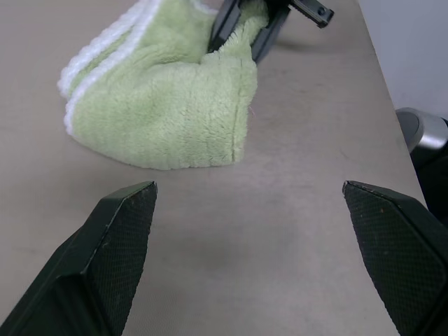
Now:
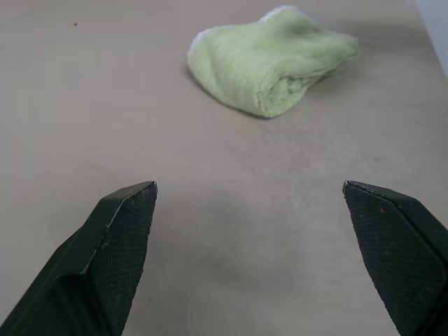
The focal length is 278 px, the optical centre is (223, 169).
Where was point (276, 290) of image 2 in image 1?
[198, 202]
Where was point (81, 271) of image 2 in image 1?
on the gripper
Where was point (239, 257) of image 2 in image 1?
[163, 182]
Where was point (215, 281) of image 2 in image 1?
hidden
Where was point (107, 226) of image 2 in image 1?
on the gripper
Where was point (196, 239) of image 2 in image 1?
[121, 175]
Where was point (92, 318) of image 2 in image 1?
on the gripper
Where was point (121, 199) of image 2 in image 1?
on the gripper
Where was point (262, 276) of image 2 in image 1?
[186, 193]
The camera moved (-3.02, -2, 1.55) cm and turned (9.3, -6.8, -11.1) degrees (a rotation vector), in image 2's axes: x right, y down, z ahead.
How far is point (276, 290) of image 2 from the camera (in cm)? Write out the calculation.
Same point in image 1: (198, 202)
Lens distortion: small
With the camera's turn undone = (198, 202) rotated by (-9.3, 6.8, 11.1) degrees = (220, 246)
Disparity in x = 220 − 276 = -56 px
Pixels from centre = 220 − 223 = -3 px
Depth = (focal length × move right − pixels from centre × move ahead) / disparity = (278 × (-3.02) − (-3) × 1.55) / (-56) = (-839.56 − (-4.65)) / (-56) = -834.91 / (-56) = 14.9 cm
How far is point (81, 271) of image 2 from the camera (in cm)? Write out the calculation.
Same point in image 1: it moves with the camera, so can't triangulate
Estimated depth ≈ 5.6 cm
